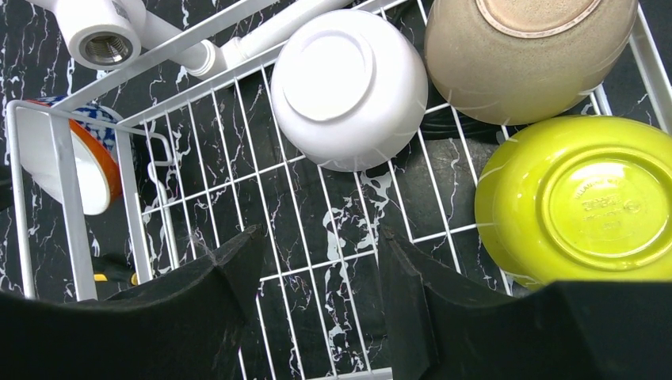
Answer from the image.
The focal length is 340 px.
Order pixel (300, 311) and pixel (555, 226) by distance to the camera: which is closest?
Pixel (555, 226)

Is pixel (598, 256) or pixel (133, 34) the nearer one?
Pixel (598, 256)

What's the depth to pixel (438, 175)?
0.278 meters

